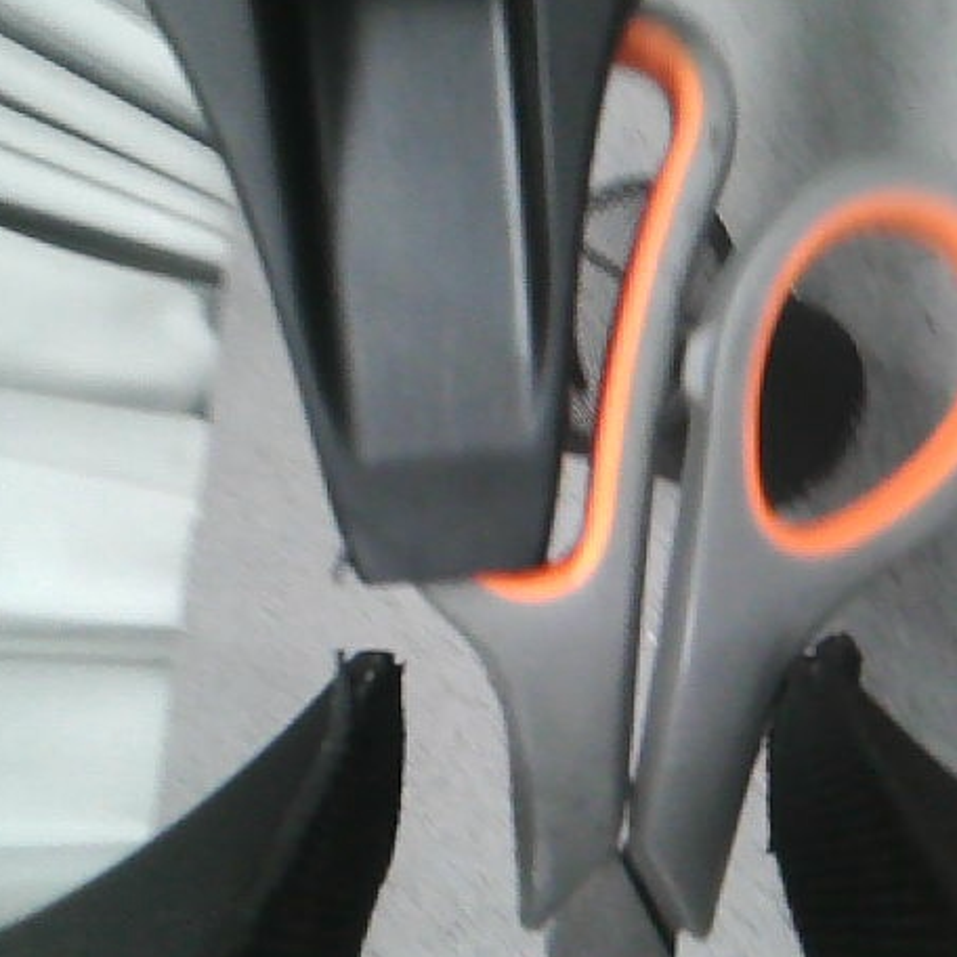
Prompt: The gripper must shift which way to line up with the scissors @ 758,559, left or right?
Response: right

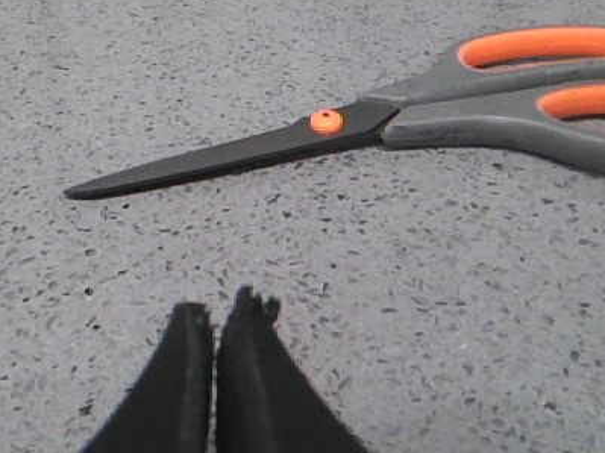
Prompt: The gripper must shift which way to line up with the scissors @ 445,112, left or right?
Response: right

